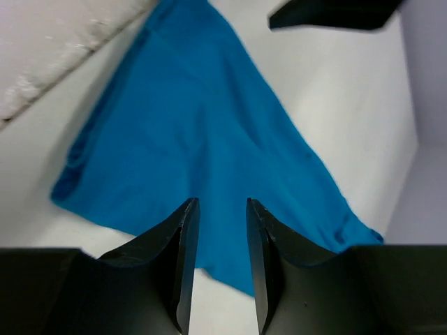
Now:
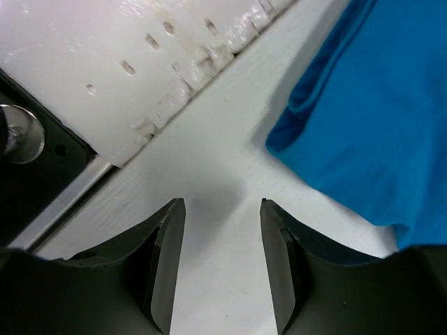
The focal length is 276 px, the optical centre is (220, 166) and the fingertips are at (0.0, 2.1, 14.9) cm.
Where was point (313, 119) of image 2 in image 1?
[88, 171]
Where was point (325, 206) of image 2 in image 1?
[118, 239]
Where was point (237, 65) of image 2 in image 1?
[10, 129]
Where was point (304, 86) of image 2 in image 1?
[78, 146]
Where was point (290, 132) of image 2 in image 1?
[72, 184]
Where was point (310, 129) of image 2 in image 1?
[89, 179]
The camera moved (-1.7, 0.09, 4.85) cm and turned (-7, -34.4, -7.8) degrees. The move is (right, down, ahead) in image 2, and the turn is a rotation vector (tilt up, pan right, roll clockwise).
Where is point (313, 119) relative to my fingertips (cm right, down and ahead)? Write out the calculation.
In image 1: (88, 171)
Lens distortion: small
With the camera's turn undone = (88, 171) rotated by (7, 34.4, 7.8) degrees = (265, 132)
Shift in x = 265 - 313 = -48 px
Pixels from centre = 265 - 220 = 45 px
Depth = (focal length * move right - pixels from centre * move ahead) / shift = (276 * (-1.7) - 45 * 4.85) / (-48) = (-469.2 - 218.25) / (-48) = -687.45 / (-48) = 14.3 cm
Right of the camera = (x - centre x) * depth / focal length = (313 - 220) * 14.3 / 276 = 4.8 cm
Down from the camera = (y - centre y) * depth / focal length = (119 - 166) * 14.3 / 276 = -2.4 cm
From the fingertips = (right, down, depth) - fingertips = (4.8, -2.4, 14.3) - (0.0, 2.1, 14.9) = (4.8, -4.5, -0.6) cm
Is that point where the fingertips would close? no
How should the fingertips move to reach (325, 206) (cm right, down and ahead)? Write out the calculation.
In image 1: (118, 239)
Lens distortion: small
With the camera's turn undone = (118, 239) rotated by (7, 34.4, 7.8) degrees = (283, 199)
Shift in x = 283 - 325 = -42 px
Pixels from centre = 283 - 220 = 63 px
Depth = (focal length * move right - pixels from centre * move ahead) / shift = (276 * (-1.7) - 63 * 4.85) / (-42) = (-469.2 - 305.55) / (-42) = -774.75 / (-42) = 18.4 cm
Right of the camera = (x - centre x) * depth / focal length = (325 - 220) * 18.4 / 276 = 7.0 cm
Down from the camera = (y - centre y) * depth / focal length = (206 - 166) * 18.4 / 276 = 2.7 cm
From the fingertips = (right, down, depth) - fingertips = (7.0, 2.7, 18.4) - (0.0, 2.1, 14.9) = (7.0, 0.6, 3.5) cm
Is that point where the fingertips would close? no
